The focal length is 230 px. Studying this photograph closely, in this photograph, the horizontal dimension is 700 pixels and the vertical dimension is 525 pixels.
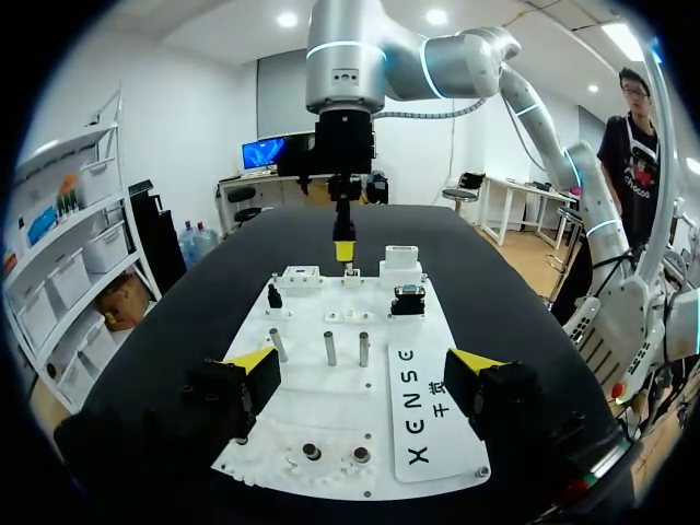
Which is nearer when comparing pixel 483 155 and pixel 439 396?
pixel 439 396

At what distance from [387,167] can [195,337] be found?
9.881 ft

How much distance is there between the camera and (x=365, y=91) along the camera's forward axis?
192 mm

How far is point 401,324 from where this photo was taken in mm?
264

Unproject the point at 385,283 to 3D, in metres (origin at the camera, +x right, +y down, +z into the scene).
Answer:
(0.035, 0.024, 0.329)

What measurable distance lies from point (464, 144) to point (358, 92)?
3.108 meters

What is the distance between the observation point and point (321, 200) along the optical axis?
172.4 centimetres

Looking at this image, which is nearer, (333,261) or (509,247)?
(333,261)

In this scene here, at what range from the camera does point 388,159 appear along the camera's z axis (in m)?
2.784

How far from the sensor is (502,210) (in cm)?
274.1

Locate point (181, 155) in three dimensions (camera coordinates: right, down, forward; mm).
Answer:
(-1782, -1106, 1563)

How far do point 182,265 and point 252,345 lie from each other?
5.656ft

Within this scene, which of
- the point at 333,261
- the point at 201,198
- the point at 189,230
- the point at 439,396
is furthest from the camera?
the point at 201,198

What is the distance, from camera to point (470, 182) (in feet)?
6.289

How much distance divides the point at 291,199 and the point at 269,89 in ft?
5.996

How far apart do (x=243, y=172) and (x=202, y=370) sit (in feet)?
10.862

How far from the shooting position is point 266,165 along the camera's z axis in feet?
8.627

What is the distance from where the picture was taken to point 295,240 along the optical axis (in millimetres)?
520

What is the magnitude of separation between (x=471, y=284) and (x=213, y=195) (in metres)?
2.798

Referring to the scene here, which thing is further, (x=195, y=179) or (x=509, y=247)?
(x=509, y=247)

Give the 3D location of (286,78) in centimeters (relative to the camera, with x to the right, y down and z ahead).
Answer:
(-108.1, -273.8, 236.6)

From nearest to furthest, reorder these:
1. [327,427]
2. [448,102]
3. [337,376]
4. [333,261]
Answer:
[327,427] → [337,376] → [333,261] → [448,102]

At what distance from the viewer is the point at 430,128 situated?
253.8cm
